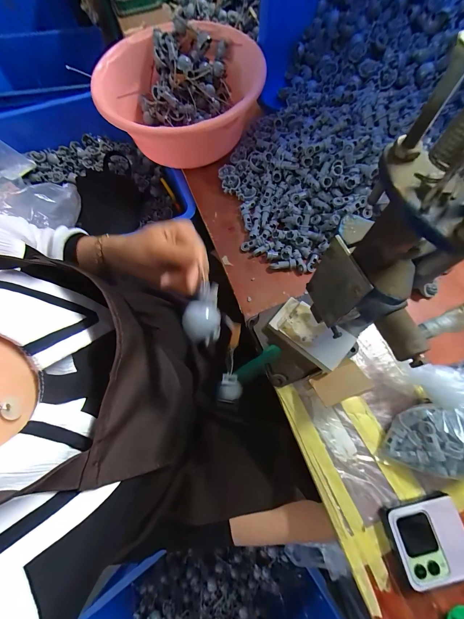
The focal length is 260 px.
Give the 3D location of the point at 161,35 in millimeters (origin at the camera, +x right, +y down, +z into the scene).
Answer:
(-159, -622, 580)

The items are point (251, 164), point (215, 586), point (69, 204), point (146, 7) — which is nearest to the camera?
point (251, 164)

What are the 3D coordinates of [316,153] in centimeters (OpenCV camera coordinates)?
(15.1, -27.8, 45.7)

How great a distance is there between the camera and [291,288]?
0.449m

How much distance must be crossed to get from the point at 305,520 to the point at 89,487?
335 mm

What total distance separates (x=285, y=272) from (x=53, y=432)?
15.25 inches

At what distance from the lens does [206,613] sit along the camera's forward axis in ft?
2.241

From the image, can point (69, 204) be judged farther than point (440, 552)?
Yes

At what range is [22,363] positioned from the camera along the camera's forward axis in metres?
0.198

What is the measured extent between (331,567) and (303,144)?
0.847 m

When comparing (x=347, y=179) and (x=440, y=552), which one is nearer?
(x=440, y=552)

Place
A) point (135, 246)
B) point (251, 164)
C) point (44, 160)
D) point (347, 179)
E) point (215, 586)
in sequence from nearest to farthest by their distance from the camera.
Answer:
point (135, 246) < point (347, 179) < point (251, 164) < point (215, 586) < point (44, 160)

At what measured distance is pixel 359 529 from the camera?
0.324 meters

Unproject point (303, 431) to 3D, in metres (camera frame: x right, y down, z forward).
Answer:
(0.102, 0.173, 0.365)

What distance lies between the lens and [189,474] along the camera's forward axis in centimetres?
39.6

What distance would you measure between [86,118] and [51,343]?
911 millimetres

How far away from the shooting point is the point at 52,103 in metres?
0.809

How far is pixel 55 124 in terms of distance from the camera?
32.68 inches

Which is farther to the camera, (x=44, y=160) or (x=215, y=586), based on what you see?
(x=44, y=160)

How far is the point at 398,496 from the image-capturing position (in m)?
0.335

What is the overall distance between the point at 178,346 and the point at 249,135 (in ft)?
1.619

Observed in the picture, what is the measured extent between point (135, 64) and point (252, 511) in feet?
3.243

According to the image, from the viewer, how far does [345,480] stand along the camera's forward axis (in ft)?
1.128
